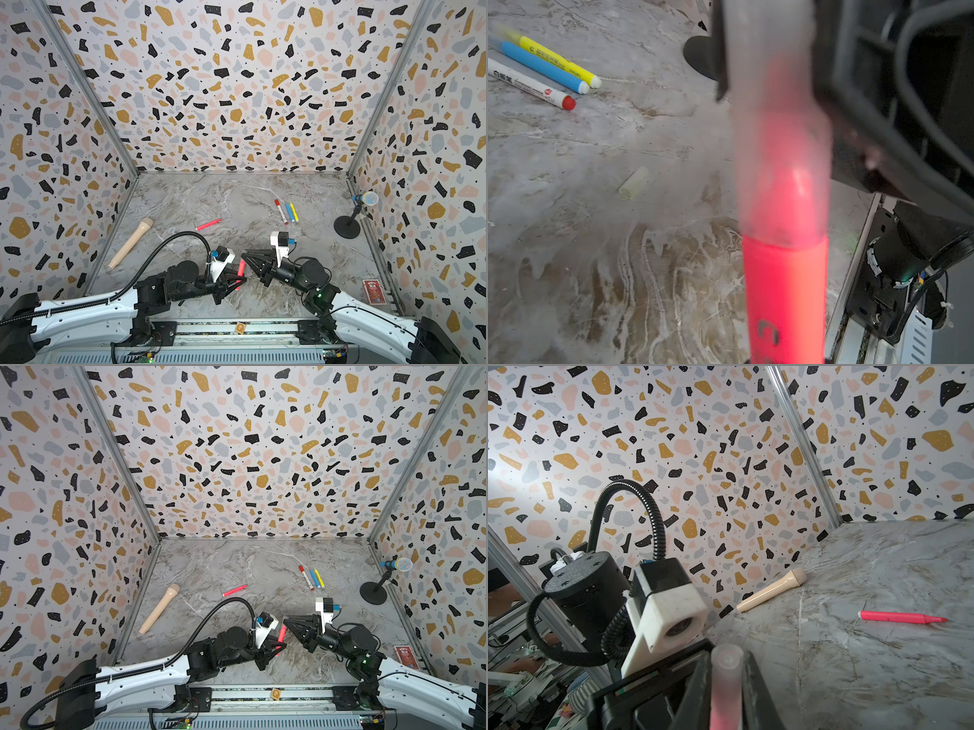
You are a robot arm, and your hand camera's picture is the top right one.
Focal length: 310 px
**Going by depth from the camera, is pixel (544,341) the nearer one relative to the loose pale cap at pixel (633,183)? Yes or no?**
yes

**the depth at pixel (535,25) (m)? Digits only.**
0.495

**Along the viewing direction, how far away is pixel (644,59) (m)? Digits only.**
0.525

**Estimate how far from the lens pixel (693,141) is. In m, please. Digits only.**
0.439

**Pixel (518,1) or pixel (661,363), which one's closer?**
pixel (661,363)

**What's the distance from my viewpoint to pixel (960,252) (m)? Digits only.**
0.276

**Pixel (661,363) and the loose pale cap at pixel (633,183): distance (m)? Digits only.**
0.179

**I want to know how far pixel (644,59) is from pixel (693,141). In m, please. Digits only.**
0.172

